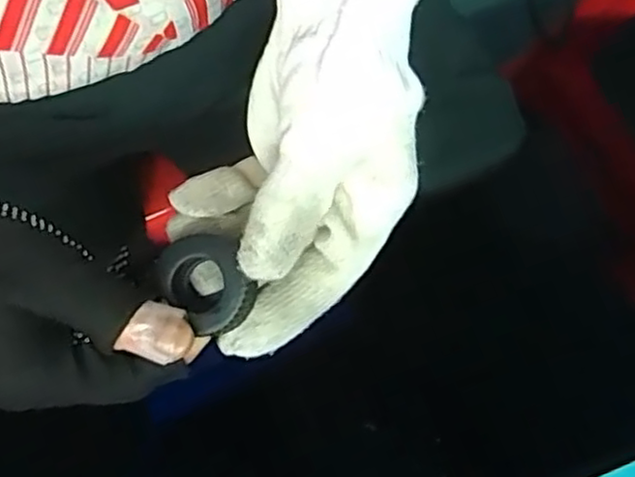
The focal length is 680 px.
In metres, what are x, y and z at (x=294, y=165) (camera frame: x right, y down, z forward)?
(-0.008, -0.026, 0.242)

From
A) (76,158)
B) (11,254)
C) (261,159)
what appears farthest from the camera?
(76,158)

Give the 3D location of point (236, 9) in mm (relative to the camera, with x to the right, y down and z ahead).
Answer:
(-39, -111, 329)

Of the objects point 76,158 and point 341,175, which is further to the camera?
point 76,158

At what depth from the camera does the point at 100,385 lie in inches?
9.78

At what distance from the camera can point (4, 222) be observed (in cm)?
24.0

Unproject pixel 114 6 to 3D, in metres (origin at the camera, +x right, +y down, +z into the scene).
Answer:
(-0.084, -0.097, 0.284)

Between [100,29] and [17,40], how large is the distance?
33 mm

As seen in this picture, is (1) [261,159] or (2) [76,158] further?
(2) [76,158]

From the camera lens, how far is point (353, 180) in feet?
0.850

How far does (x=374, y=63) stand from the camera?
244mm

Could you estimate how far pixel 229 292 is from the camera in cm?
25.2

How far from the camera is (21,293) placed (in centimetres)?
23.1

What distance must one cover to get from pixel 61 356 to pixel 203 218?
0.239 feet

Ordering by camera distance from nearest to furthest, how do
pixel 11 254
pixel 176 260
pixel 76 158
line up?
1. pixel 11 254
2. pixel 176 260
3. pixel 76 158

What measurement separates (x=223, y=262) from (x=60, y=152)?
0.182 m

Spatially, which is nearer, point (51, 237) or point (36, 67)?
point (51, 237)

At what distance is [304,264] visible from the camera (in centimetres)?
26.2

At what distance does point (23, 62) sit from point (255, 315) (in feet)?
0.489

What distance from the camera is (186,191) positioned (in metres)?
0.277

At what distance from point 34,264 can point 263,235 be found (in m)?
0.078

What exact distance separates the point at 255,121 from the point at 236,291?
0.076 meters

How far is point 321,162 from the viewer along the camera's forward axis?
0.796 feet
